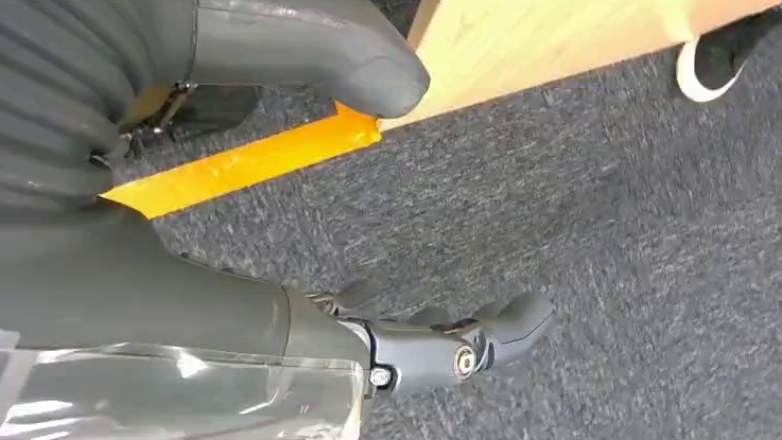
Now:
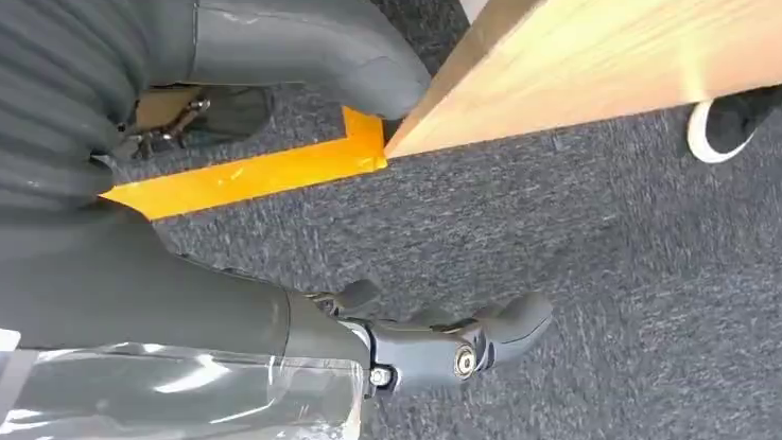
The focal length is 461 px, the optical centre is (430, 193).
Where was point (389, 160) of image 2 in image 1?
[383, 133]
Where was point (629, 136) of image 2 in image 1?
[619, 83]
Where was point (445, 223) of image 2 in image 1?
[446, 189]
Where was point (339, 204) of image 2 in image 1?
[337, 182]
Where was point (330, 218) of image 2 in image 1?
[331, 197]
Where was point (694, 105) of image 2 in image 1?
[681, 45]
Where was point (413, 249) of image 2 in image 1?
[417, 219]
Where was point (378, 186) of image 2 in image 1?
[374, 160]
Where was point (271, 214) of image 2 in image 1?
[271, 200]
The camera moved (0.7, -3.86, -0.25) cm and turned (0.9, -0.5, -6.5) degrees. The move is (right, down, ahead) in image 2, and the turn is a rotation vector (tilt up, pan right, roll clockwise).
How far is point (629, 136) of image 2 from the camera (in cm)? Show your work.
Same point in image 1: (619, 83)
Lens distortion: small
Corrected for the turn = (619, 83) rotated by (-0.9, 0.5, 6.5) degrees = (634, 113)
Shift in y = 113 − 136 = -23 px
Pixels from centre = 113 − 193 = -80 px
Depth = (focal length × move down − pixels from centre × move ahead) ÷ shift = (461 × (-3.86) − (-80) × (-0.25)) ÷ (-23) = (-1779.46 − 20) ÷ (-23) = -1799.46 ÷ (-23) = 78.2 cm
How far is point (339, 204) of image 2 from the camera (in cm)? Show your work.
Same point in image 1: (337, 182)
Lens distortion: small
Corrected for the turn = (337, 182) rotated by (-0.9, 0.5, 6.5) degrees = (343, 179)
Shift in y = 179 − 204 = -25 px
Pixels from centre = 179 − 193 = -14 px
Depth = (focal length × move down − pixels from centre × move ahead) ÷ shift = (461 × (-3.86) − (-14) × (-0.25)) ÷ (-25) = (-1779.46 − 3.5) ÷ (-25) = -1782.96 ÷ (-25) = 71.3 cm
